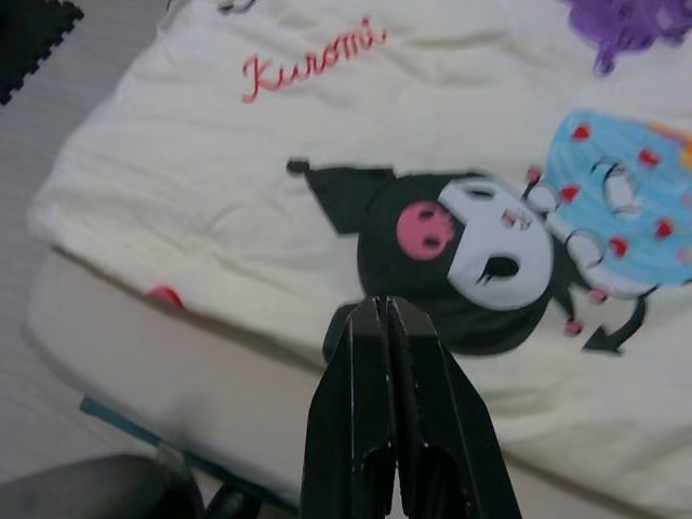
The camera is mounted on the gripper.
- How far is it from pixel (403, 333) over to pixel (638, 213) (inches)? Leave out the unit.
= 11.1
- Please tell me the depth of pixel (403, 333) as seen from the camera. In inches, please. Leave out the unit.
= 3.4
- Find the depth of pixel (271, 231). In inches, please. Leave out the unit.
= 13.2
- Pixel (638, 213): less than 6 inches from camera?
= no
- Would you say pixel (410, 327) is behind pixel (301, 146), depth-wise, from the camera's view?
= no
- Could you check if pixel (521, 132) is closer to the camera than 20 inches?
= yes
